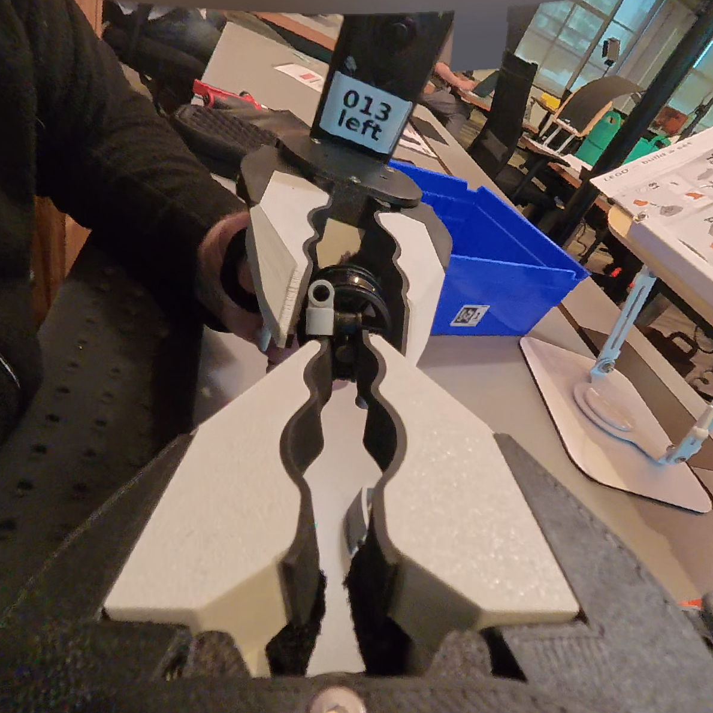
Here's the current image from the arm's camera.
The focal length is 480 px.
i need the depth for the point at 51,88 31.3 centimeters
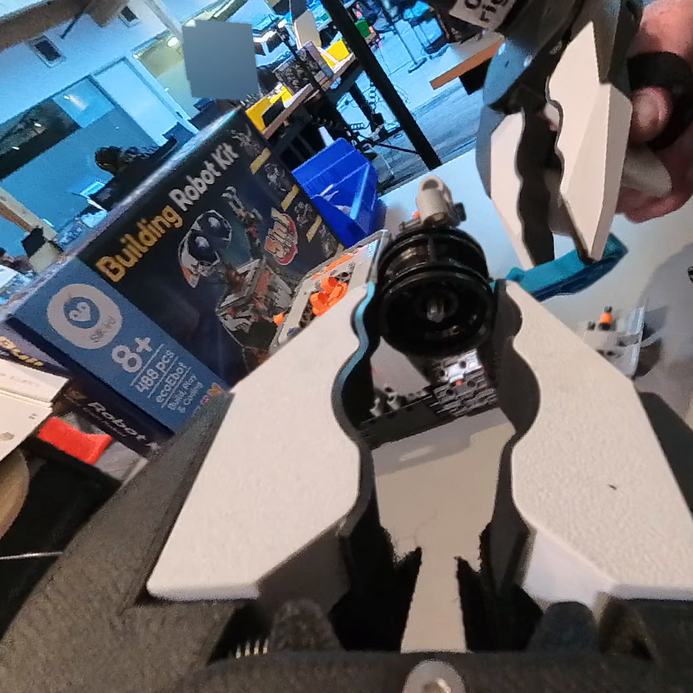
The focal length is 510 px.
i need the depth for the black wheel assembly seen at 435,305 12.6 centimeters
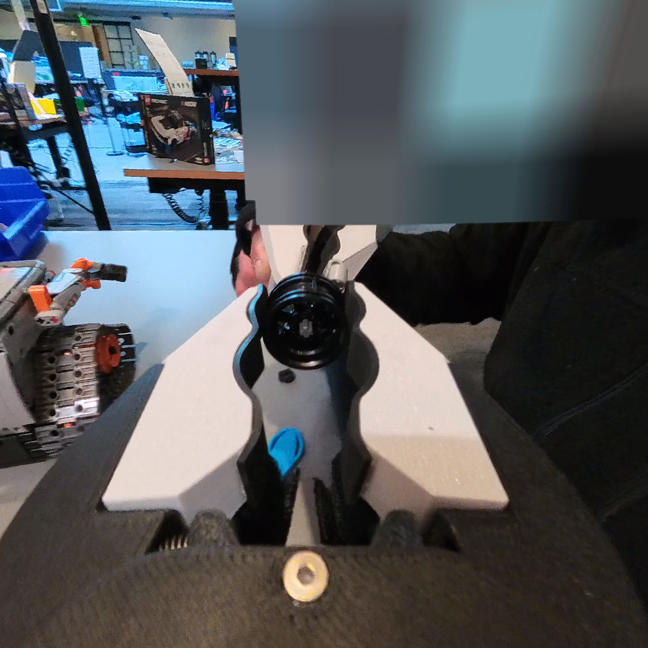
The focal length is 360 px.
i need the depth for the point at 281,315 12.7 centimeters
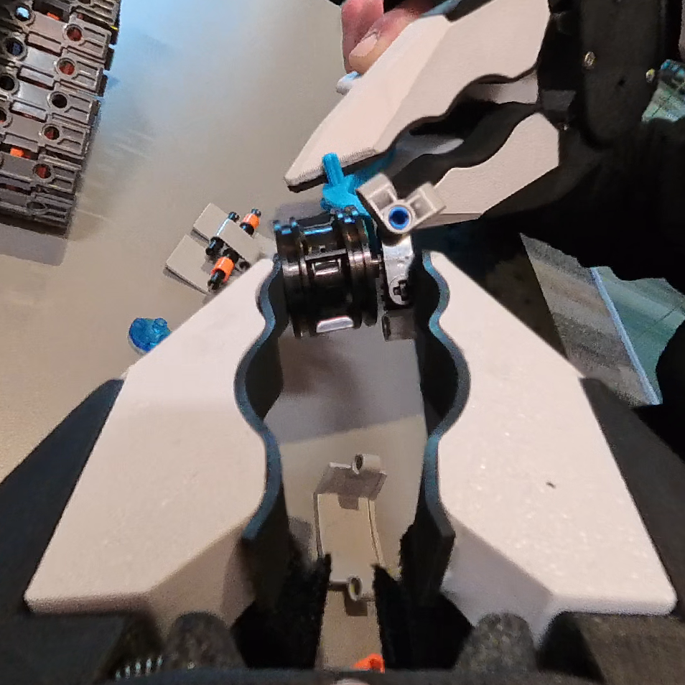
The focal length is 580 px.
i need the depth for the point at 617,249 42.6 centimeters
